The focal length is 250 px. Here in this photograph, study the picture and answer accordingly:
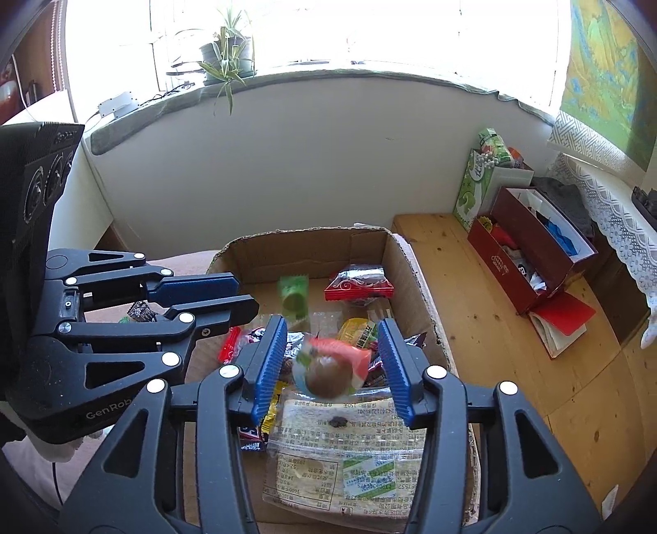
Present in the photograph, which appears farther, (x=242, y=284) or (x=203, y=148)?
(x=203, y=148)

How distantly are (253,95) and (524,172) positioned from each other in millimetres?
769

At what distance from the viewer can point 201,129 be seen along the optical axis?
0.513m

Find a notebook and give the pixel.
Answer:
[563,321]

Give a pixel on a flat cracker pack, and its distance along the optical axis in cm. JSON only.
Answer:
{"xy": [349, 448], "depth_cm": 11.2}

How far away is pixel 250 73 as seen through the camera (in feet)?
1.492

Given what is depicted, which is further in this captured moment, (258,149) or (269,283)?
(258,149)

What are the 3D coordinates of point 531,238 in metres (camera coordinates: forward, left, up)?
(0.490, -0.507, 0.051)

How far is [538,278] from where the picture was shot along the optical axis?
18.55 inches

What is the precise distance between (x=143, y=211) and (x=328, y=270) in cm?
72.3

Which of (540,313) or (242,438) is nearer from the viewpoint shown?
(242,438)

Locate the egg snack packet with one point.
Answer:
(329, 366)

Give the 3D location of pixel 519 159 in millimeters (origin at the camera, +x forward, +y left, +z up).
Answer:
(559, -567, 299)

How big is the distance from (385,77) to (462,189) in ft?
1.390

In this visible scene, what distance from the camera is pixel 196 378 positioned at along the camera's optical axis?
0.151 meters

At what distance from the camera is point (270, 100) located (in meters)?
0.498

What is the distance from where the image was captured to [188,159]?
1.846 feet

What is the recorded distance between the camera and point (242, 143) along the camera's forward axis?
1.843ft

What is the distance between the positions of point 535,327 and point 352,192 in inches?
24.75

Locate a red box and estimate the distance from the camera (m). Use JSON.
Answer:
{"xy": [530, 242], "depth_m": 0.495}

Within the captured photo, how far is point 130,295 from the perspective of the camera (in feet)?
0.374
